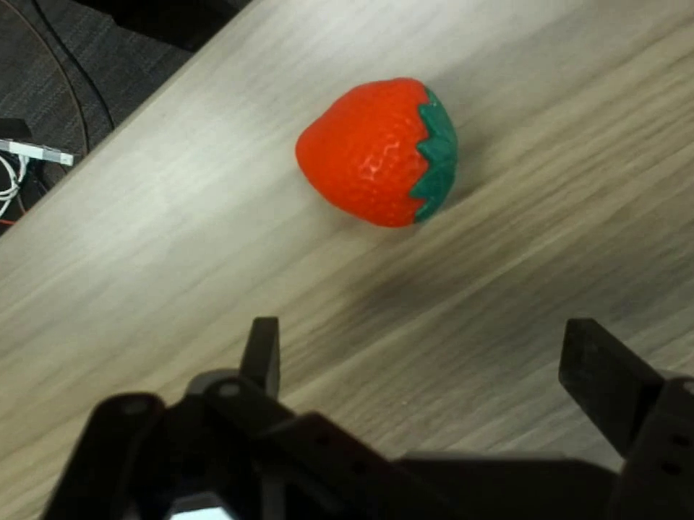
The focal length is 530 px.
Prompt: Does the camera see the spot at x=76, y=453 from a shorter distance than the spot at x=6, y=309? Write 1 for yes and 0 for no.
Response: 1

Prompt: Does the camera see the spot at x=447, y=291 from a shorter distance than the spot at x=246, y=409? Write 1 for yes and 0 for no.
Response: 0

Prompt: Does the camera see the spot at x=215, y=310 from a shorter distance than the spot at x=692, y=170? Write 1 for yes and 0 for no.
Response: 0

